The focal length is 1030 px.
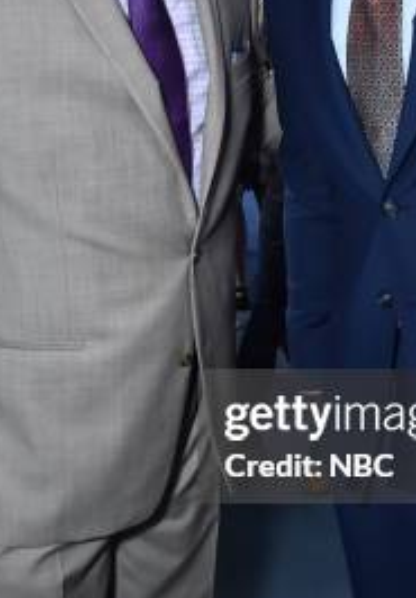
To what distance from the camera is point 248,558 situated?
3173mm

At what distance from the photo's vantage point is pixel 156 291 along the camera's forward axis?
1488 millimetres

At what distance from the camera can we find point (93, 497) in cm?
154

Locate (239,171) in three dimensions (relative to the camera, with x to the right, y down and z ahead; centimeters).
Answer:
(5, -21, 171)

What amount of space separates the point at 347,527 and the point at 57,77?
0.84m

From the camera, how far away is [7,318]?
4.79 feet

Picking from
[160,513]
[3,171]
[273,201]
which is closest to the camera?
[3,171]

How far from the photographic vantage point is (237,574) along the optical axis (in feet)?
10.1

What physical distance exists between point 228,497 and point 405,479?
455mm

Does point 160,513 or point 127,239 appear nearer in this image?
point 127,239

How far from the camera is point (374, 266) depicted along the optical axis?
1449mm

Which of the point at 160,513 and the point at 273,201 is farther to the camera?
the point at 273,201

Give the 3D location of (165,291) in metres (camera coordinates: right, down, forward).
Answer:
(-0.06, -0.01, 1.49)

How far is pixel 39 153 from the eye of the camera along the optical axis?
1388mm

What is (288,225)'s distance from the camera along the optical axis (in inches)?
64.6

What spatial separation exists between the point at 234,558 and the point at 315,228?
1.82 meters

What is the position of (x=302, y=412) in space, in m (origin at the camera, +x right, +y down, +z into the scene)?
(0.15, 0.18, 1.65)

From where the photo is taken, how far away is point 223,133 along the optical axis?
153 cm

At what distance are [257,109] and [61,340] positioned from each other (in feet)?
2.27

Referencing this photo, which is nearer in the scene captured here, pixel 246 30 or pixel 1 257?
pixel 1 257

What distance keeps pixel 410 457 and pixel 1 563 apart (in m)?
0.61

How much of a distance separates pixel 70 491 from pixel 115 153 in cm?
49

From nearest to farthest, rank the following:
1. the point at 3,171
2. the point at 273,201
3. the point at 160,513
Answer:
the point at 3,171 → the point at 160,513 → the point at 273,201
